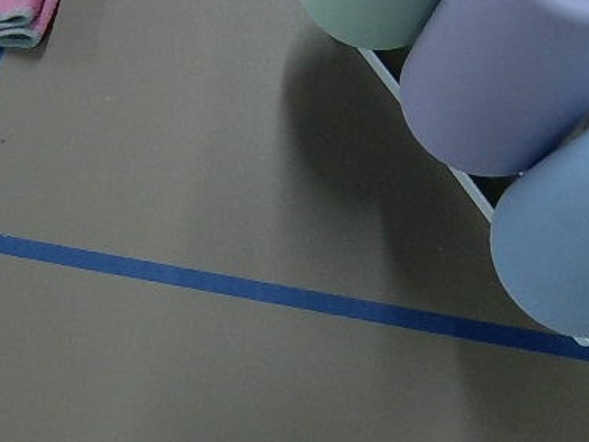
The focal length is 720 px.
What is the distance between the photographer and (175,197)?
15.06 inches

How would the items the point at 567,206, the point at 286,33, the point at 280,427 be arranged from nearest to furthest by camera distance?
the point at 567,206 → the point at 280,427 → the point at 286,33

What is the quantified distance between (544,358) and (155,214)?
20.9cm

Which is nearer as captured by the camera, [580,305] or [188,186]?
[580,305]

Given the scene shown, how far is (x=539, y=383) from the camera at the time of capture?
350 millimetres

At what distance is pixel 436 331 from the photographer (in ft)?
1.175

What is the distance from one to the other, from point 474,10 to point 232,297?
0.620ft

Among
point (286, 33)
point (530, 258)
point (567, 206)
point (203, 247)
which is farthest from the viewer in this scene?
point (286, 33)

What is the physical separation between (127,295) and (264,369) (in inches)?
3.21

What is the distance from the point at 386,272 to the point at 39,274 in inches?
7.18

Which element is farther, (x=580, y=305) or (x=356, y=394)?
(x=356, y=394)

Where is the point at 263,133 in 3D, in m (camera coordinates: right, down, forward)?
(-0.017, -0.047, 0.387)

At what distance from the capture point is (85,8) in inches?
16.21

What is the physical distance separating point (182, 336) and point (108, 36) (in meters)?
0.176

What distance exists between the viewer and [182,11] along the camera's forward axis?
16.02 inches

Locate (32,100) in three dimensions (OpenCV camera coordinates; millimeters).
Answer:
(-148, -68, 401)

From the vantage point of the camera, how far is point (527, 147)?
0.278 m

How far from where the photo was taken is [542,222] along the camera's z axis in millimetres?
261

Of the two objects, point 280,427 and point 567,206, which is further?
point 280,427

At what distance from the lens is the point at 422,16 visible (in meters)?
0.307

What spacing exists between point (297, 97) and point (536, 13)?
0.587ft

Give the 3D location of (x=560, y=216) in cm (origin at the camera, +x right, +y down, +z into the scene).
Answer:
(9.0, -0.2, 25.0)

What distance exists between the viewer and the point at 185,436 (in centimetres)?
35.5
